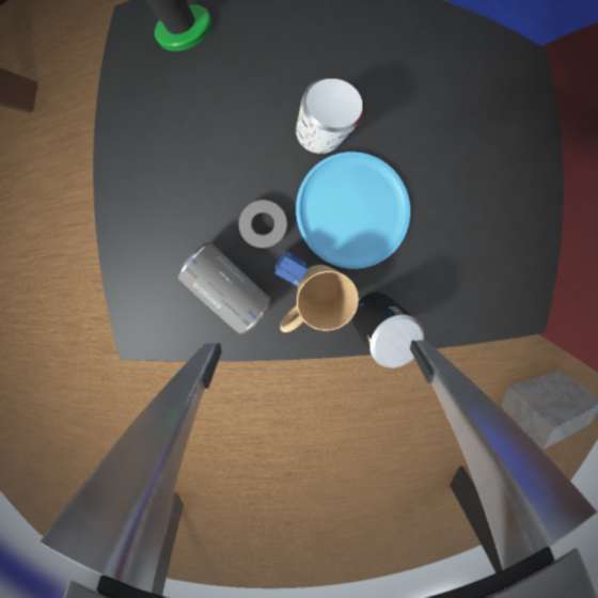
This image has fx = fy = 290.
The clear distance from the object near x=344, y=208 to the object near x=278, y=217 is 1.5 cm.
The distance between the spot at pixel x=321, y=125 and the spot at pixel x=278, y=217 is 14.8 cm.
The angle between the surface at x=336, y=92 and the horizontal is 0 degrees.
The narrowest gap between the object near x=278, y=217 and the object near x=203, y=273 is 3.5 cm.
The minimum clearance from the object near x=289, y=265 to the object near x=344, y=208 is 2.0 cm.
